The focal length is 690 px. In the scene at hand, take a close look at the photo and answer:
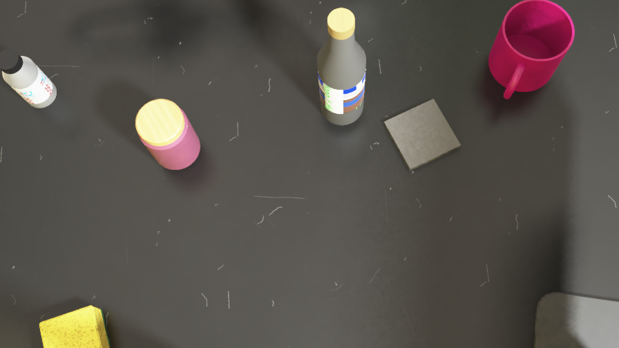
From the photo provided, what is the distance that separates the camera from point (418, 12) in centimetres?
101.6

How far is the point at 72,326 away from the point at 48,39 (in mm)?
438

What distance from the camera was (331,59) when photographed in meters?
0.811

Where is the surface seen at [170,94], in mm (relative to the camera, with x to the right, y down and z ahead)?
(-200, -115, 995)

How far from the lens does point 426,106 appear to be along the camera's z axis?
3.149 ft

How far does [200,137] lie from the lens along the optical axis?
0.972 metres

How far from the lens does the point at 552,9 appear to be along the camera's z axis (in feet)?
3.000

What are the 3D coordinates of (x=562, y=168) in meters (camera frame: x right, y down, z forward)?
(0.341, -0.008, 0.932)

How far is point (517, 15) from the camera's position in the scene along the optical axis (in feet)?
3.078

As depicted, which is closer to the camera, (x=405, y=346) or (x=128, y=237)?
(x=405, y=346)

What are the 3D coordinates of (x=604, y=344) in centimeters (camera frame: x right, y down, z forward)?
(36.1, 21.0, 84.9)

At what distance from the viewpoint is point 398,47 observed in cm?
100.0

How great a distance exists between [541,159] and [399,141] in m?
0.192

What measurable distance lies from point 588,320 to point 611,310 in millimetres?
32

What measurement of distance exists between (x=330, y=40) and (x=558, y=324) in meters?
0.448

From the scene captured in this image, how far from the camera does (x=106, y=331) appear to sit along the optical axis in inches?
34.96

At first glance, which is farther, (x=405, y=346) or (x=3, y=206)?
(x=3, y=206)

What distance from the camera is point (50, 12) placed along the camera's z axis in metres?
1.047

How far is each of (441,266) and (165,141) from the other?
387mm

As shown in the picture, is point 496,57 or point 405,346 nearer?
point 405,346

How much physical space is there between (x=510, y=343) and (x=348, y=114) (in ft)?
1.180
